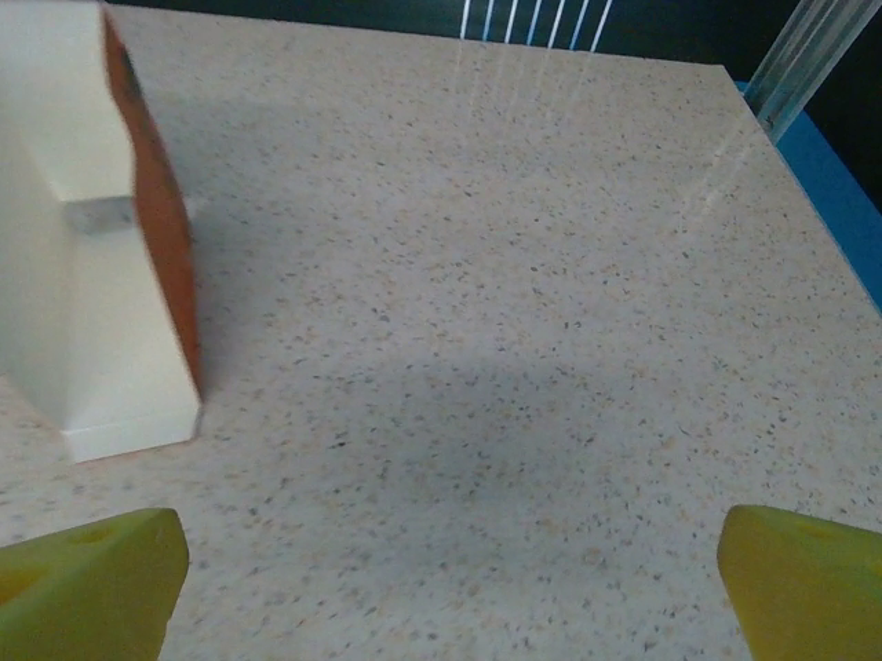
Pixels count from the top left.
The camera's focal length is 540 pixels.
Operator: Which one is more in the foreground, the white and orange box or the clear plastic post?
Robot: white and orange box
